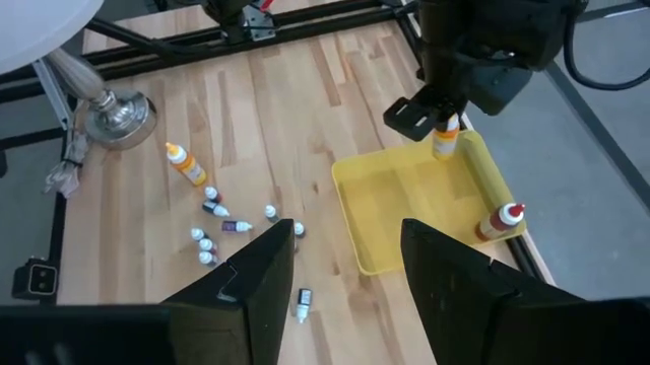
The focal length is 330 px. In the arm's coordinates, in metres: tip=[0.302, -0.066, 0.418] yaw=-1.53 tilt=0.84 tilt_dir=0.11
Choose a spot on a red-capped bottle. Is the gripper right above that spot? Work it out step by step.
Red-capped bottle: at (502, 221)
Going straight down, the gripper lands at: (354, 324)
Gap right in the picture: about 0.213 m
Gap up in the picture: about 0.127 m
Picture right, in the arm's axes = (cos(yaw), sin(yaw)) = (cos(-1.53), sin(-1.53)) = (0.041, -0.999)
Picture up, in the arm's axes = (-sin(yaw), cos(yaw)) = (0.999, 0.041)
Move = gap right * picture right + gap up * picture up = 0.213 * (0.041, -0.999) + 0.127 * (0.999, 0.041) = (0.136, -0.208) m
Goal = tip + move = (0.302, -0.066) + (0.136, -0.208) = (0.438, -0.274) m
Distance to move = sqrt(0.136^2 + (-0.208)^2) = 0.249 m
Lined up (within 0.02 m)? 0.249 >= 0.02, so no
